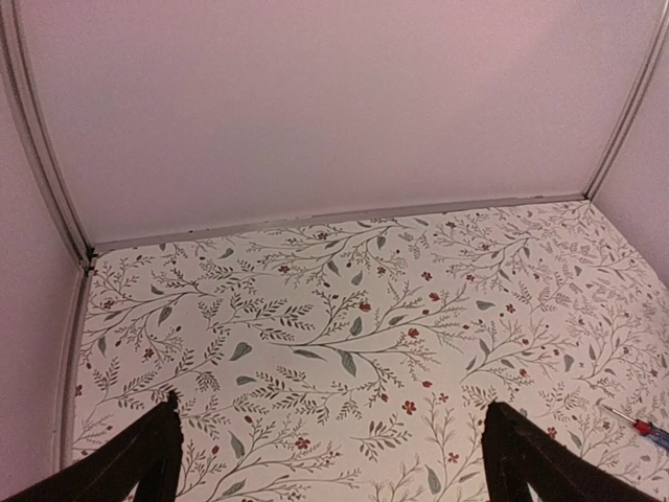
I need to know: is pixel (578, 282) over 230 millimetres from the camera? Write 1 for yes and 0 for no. 1
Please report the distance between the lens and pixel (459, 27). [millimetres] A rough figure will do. ~436 millimetres.
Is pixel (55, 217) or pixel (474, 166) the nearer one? Pixel (55, 217).
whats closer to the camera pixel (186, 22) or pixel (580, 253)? Pixel (186, 22).
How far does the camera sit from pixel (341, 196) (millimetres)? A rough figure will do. ~601 millimetres.
